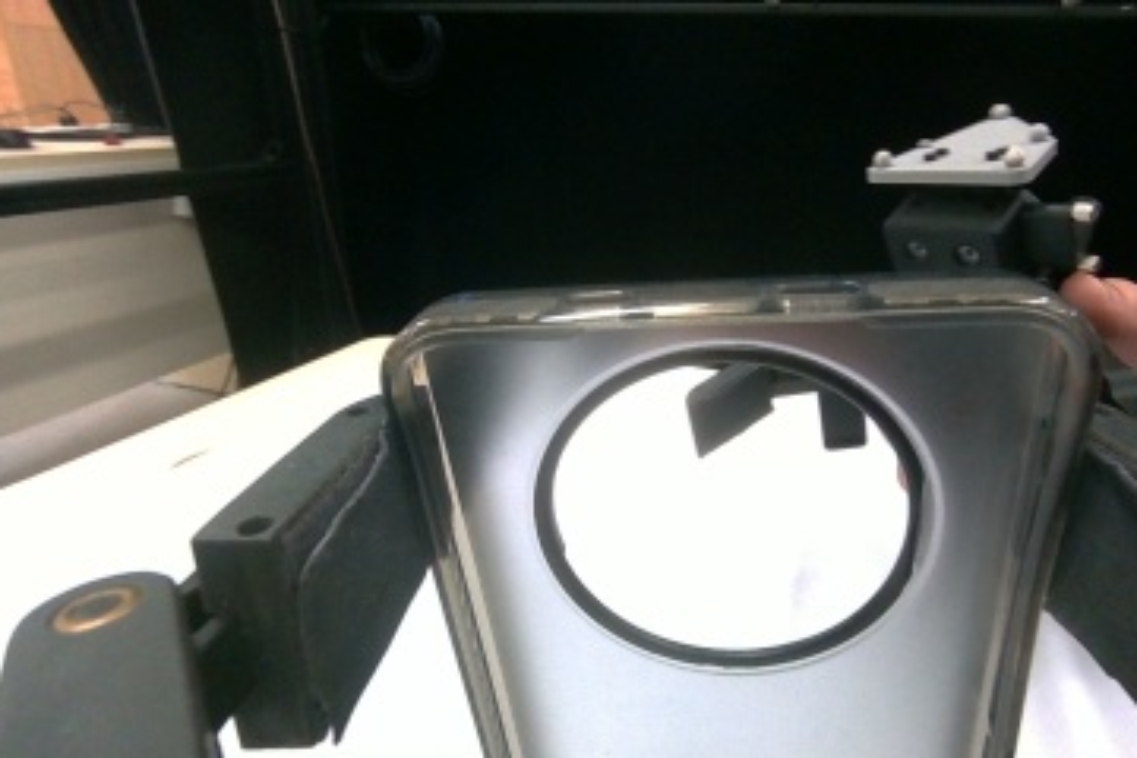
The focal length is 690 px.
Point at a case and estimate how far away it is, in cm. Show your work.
Pixel: (955, 355)
Edge pixels: (431, 517), (1062, 517)
Size in pixels = 1062 − 431 = 631 px
Real size ≈ 7.3 cm
Depth = focal length × real size / size in pixels = 690 × 7.3 / 631 = 8.0 cm
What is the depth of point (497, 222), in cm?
147.9
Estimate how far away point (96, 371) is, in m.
1.512
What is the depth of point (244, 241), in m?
1.309
